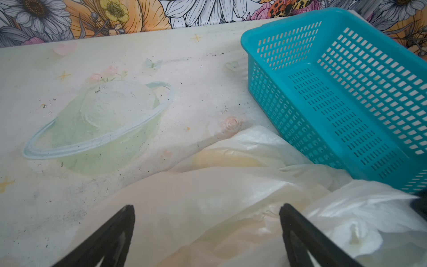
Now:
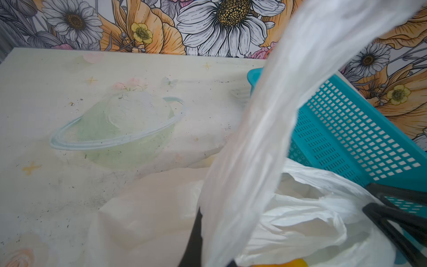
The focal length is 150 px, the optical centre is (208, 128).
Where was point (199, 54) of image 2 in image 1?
[187, 25]
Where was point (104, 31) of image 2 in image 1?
[71, 14]
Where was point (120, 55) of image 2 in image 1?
[94, 40]
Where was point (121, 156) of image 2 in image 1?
[101, 159]
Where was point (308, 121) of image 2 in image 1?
[326, 89]
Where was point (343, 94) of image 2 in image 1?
[373, 46]
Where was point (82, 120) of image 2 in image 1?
[56, 122]
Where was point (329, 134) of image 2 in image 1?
[353, 102]
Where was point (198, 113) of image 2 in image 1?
[188, 97]
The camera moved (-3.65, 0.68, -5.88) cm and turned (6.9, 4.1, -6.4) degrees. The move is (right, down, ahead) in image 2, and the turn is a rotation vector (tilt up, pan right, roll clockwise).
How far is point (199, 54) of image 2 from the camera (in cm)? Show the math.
In image 1: (187, 25)
Lens distortion: small, but non-square pixels can throw off triangulation
Estimated depth ≈ 55.5 cm
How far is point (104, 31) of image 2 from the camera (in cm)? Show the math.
In image 1: (71, 14)
Lens distortion: small, but non-square pixels can throw off triangulation
Estimated depth ≈ 44.4 cm
